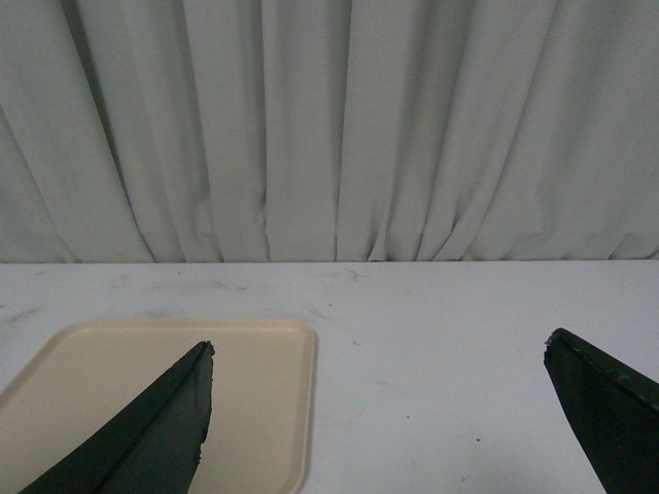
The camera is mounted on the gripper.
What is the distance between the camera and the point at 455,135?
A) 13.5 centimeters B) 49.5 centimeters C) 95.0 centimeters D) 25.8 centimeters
B)
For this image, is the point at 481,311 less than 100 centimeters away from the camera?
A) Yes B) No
A)
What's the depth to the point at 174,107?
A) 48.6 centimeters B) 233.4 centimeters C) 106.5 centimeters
A)
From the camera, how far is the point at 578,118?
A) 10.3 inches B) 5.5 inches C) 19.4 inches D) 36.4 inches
C)
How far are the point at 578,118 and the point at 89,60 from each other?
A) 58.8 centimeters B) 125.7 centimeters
A)
